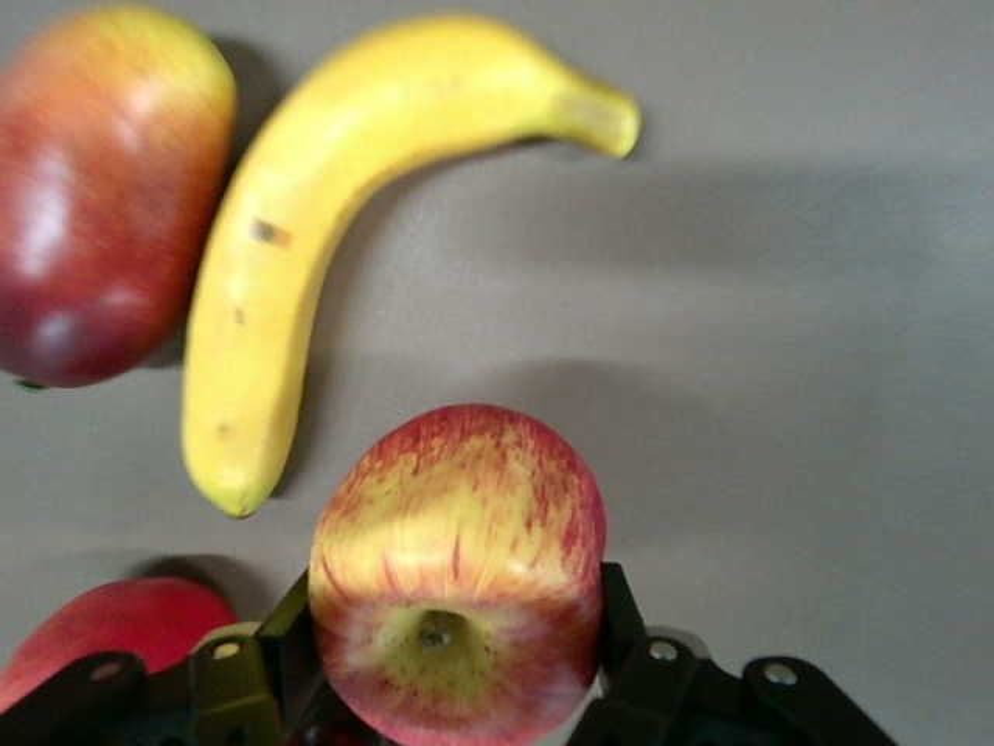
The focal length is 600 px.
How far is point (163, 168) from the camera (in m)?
0.17
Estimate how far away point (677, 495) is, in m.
0.22
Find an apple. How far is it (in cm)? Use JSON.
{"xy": [454, 575], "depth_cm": 11.1}
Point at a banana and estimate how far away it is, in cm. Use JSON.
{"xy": [429, 89], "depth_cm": 16.4}
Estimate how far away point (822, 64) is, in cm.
18.2
